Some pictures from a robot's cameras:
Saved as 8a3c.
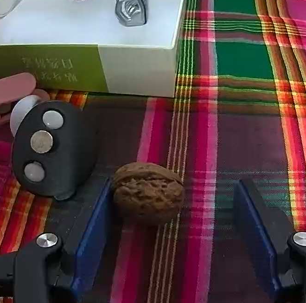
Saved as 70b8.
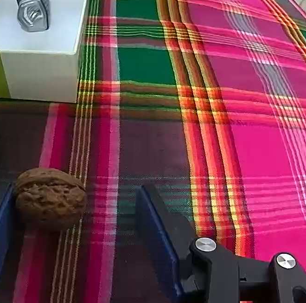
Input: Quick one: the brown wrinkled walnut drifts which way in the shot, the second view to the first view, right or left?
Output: right
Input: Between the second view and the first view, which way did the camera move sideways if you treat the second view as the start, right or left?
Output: left
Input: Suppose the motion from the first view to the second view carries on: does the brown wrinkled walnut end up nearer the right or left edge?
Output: left
